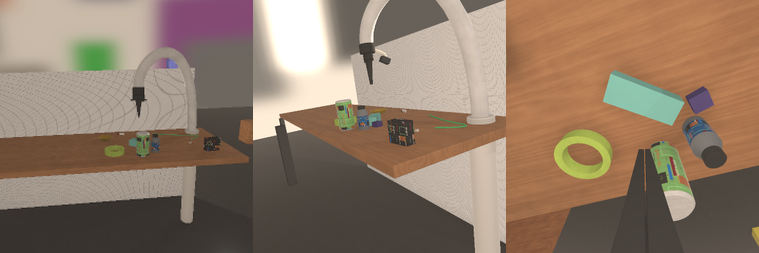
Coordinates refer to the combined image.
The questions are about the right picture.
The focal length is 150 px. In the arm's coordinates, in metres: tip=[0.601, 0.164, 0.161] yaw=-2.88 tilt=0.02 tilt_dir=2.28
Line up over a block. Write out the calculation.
Block: at (642, 98)
Going straight down, the gripper lands at: (642, 95)
Offset right in the image ≈ 0.001 m
Offset up in the image ≈ -0.004 m
Image right, in the arm's axes = (cos(yaw), sin(yaw)) = (cos(-2.88), sin(-2.88)) = (-0.966, -0.259)
Image up, in the arm's axes = (-sin(yaw), cos(yaw)) = (0.259, -0.966)
Move = offset right × image right + offset up × image up = 0.001 × (-0.966, -0.259) + (-0.004) × (0.259, -0.966) = (-0.002, 0.004) m
New position = tip + move = (0.601, 0.164) + (-0.002, 0.004) = (0.599, 0.168) m
Distance to move = √((-0.002)² + 0.004²) = 0.004 m
Lined up before the move (within 0.02 m)? 0.004 < 0.02, so yes
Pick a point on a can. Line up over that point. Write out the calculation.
Can: at (673, 179)
Going straight down, the gripper lands at: (642, 95)
Offset right in the image ≈ 0.040 m
Offset up in the image ≈ -0.102 m
Image right, in the arm's axes = (cos(yaw), sin(yaw)) = (cos(-2.88), sin(-2.88)) = (-0.966, -0.259)
Image up, in the arm's axes = (-sin(yaw), cos(yaw)) = (0.259, -0.966)
Move = offset right × image right + offset up × image up = 0.040 × (-0.966, -0.259) + (-0.102) × (0.259, -0.966) = (-0.065, 0.088) m
New position = tip + move = (0.601, 0.164) + (-0.065, 0.088) = (0.536, 0.252) m
Distance to move = √((-0.065)² + 0.088²) = 0.109 m
Lined up before the move (within 0.02 m)? 0.109 ≥ 0.02, so no
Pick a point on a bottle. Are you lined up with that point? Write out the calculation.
Bottle: at (704, 142)
Going straight down, the gripper lands at: (642, 95)
Offset right in the image ≈ 0.087 m
Offset up in the image ≈ -0.058 m
Image right, in the arm's axes = (cos(yaw), sin(yaw)) = (cos(-2.88), sin(-2.88)) = (-0.966, -0.259)
Image up, in the arm's axes = (-sin(yaw), cos(yaw)) = (0.259, -0.966)
Move = offset right × image right + offset up × image up = 0.087 × (-0.966, -0.259) + (-0.058) × (0.259, -0.966) = (-0.099, 0.033) m
New position = tip + move = (0.601, 0.164) + (-0.099, 0.033) = (0.502, 0.197) m
Distance to move = √((-0.099)² + 0.033²) = 0.104 m
Lined up (within 0.02 m)? 0.104 ≥ 0.02, so no
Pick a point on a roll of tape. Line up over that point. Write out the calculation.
Roll of tape: at (577, 167)
Going straight down, the gripper lands at: (642, 95)
Offset right in the image ≈ -0.139 m
Offset up in the image ≈ -0.156 m
Image right, in the arm's axes = (cos(yaw), sin(yaw)) = (cos(-2.88), sin(-2.88)) = (-0.966, -0.259)
Image up, in the arm's axes = (-sin(yaw), cos(yaw)) = (0.259, -0.966)
Move = offset right × image right + offset up × image up = -0.139 × (-0.966, -0.259) + (-0.156) × (0.259, -0.966) = (0.094, 0.187) m
New position = tip + move = (0.601, 0.164) + (0.094, 0.187) = (0.695, 0.351) m
Distance to move = √(0.094² + 0.187²) = 0.209 m
Lined up before the move (within 0.02 m)? 0.209 ≥ 0.02, so no
